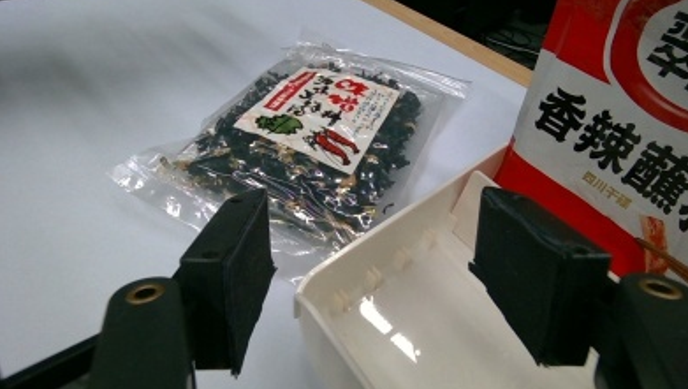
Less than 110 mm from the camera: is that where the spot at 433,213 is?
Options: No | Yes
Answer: No
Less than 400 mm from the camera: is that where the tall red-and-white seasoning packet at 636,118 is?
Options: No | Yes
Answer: Yes
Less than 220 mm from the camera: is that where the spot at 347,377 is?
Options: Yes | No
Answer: Yes
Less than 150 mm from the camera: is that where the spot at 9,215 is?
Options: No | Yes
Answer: No
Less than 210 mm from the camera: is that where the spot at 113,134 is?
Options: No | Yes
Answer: No
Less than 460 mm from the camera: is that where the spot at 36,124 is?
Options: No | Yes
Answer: Yes
